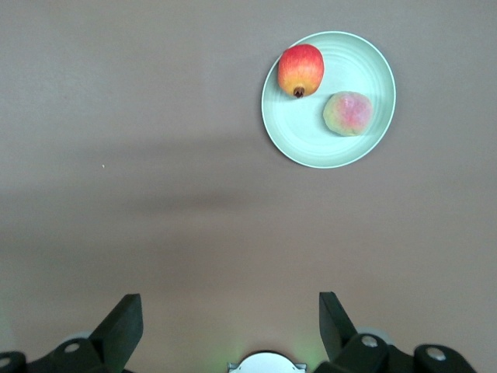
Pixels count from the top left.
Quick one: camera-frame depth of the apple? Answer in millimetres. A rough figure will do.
452
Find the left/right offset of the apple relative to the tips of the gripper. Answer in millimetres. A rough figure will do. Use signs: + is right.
90
